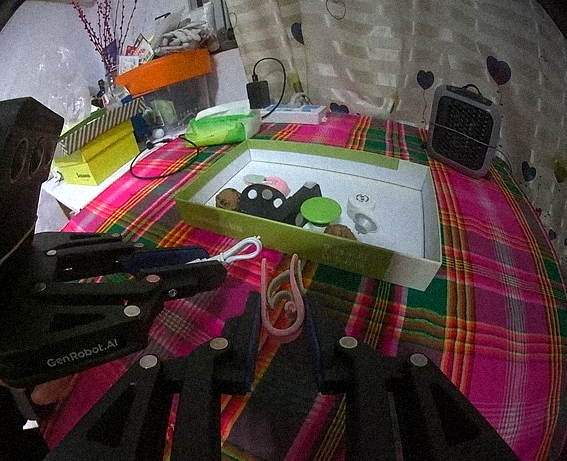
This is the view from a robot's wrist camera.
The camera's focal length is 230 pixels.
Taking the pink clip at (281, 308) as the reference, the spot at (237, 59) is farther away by 15 in.
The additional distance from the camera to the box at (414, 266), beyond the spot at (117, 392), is 4 in.
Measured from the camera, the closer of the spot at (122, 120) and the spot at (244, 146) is the spot at (244, 146).
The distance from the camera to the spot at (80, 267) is 4 in.
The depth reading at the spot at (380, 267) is 6 in.
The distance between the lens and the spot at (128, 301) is 3 in.
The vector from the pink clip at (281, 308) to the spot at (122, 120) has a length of 21 in.
